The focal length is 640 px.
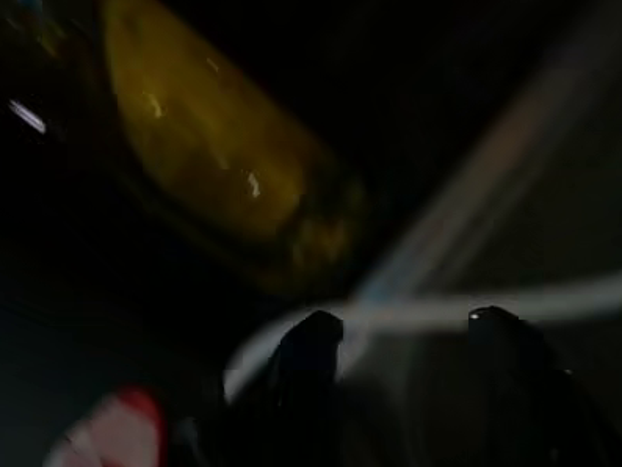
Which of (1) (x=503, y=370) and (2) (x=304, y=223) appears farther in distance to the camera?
(2) (x=304, y=223)

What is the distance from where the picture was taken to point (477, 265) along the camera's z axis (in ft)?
1.075

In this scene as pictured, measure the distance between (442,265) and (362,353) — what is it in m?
0.062

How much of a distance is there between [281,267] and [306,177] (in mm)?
53

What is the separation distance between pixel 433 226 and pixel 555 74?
10.8 centimetres

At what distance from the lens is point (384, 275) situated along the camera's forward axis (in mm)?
336

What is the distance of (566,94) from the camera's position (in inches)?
13.34

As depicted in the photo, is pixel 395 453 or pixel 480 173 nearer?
pixel 395 453

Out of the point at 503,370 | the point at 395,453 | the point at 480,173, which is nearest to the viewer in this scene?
the point at 503,370

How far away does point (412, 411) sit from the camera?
0.293 m

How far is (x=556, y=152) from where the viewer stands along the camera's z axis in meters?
0.335

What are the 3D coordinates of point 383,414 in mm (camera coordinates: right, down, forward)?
(34, 85, 295)

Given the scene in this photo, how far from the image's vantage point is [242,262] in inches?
14.52

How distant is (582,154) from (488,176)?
5.2 centimetres

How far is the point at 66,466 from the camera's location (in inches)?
10.76

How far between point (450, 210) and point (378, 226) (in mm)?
41

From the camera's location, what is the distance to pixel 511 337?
88 mm

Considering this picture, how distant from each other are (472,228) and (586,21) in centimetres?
13.2

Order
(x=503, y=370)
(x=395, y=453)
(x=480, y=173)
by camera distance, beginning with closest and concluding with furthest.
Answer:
(x=503, y=370) < (x=395, y=453) < (x=480, y=173)

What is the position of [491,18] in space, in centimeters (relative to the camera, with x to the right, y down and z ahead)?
(10.6, -12.7, 36.9)

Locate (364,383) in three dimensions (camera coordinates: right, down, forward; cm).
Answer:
(2.7, 7.4, 31.0)

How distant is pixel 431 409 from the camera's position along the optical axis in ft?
0.960
